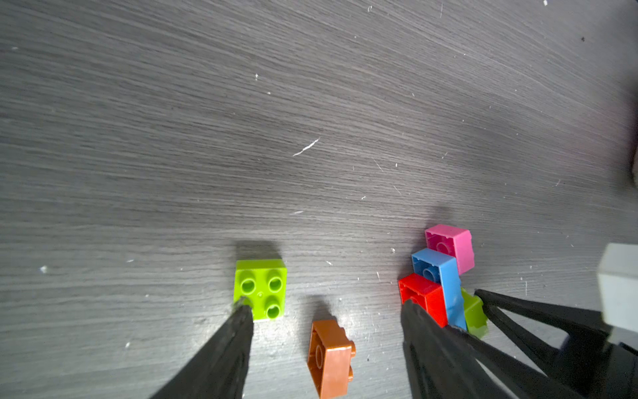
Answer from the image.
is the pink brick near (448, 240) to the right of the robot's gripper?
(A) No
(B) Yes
B
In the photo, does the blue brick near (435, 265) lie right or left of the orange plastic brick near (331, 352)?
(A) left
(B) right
B
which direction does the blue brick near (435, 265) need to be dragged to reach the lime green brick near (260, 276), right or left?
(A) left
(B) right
A
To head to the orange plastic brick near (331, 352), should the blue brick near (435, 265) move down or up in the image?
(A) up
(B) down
B
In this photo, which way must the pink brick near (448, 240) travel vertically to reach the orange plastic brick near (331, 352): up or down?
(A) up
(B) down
B
